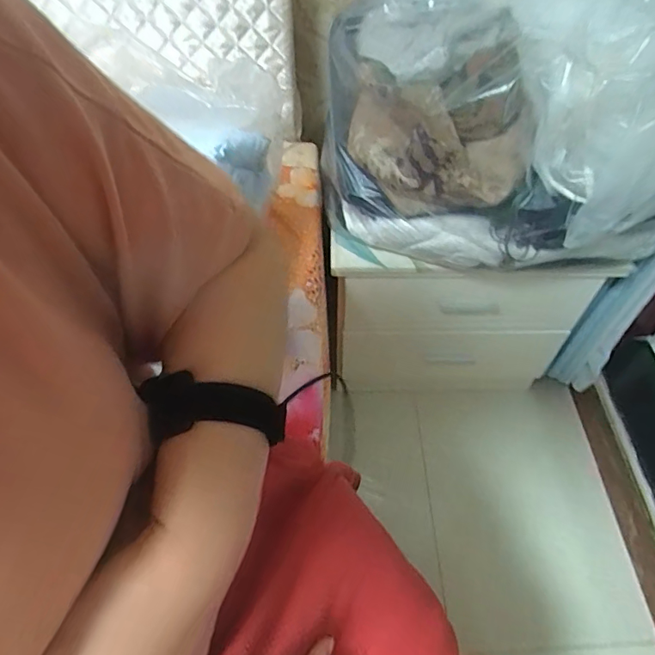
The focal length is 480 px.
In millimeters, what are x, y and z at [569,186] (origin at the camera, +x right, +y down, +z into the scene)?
(332, -193, 631)

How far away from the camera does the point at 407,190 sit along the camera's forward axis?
2.153 ft

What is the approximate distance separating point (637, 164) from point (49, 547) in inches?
26.22

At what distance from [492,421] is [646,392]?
35.8cm

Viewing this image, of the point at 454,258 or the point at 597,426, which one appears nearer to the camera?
the point at 454,258

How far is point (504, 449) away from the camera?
3.747 feet

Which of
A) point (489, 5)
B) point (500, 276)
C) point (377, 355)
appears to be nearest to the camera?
point (489, 5)

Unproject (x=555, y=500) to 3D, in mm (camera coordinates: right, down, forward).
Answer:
(511, 385, 1068)

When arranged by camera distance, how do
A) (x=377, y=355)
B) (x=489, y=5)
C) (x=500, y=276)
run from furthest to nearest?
(x=377, y=355), (x=500, y=276), (x=489, y=5)

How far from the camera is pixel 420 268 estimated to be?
2.601ft

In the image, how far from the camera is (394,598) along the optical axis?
1.296 ft

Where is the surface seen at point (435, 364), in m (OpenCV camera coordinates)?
(0.236, 0.078, 1.039)

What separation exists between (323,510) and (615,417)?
0.925 meters

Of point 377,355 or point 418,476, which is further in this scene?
point 418,476

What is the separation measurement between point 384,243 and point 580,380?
67.7 cm

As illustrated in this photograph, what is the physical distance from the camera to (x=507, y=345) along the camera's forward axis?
0.987 m

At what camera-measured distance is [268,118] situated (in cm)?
55.4

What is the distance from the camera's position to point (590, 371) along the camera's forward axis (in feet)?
3.620

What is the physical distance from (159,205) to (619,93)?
50.9cm

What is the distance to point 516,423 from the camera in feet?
3.787

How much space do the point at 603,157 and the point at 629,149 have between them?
48mm

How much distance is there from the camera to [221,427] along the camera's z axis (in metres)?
0.263

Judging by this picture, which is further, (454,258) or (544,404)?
(544,404)
